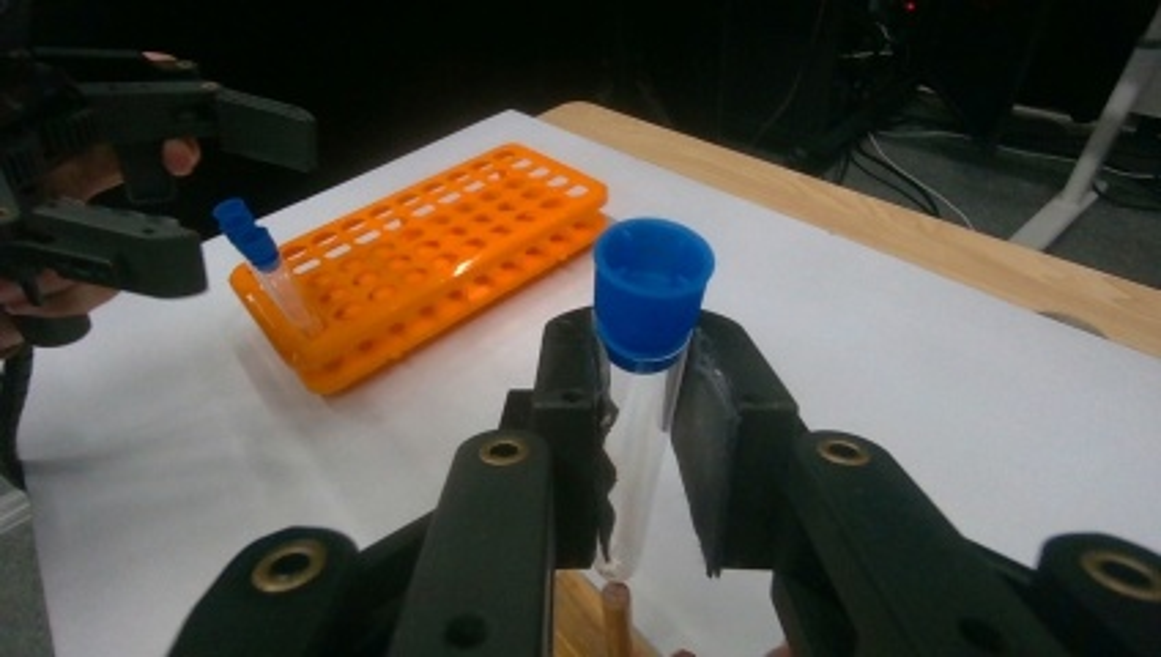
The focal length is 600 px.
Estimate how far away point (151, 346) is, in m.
0.42
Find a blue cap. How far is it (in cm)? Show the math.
Pixel: (655, 255)
Endpoints: (654, 220), (654, 370)
Apparent size = 370 - 220 = 150 px
Real size ≈ 2.0 cm
Depth = focal length * real size / apparent size = 600 * 2.0 / 150 = 8.0 cm
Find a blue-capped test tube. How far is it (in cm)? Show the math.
Pixel: (247, 236)
Endpoints: (222, 201), (317, 332)
Apparent size = sqrt((317 - 222)^2 + (332 - 201)^2) = 162 px
Real size ≈ 8.4 cm
Depth = focal length * real size / apparent size = 600 * 8.4 / 162 = 31.1 cm
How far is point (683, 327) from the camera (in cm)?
7.7
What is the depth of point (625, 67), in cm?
163.0
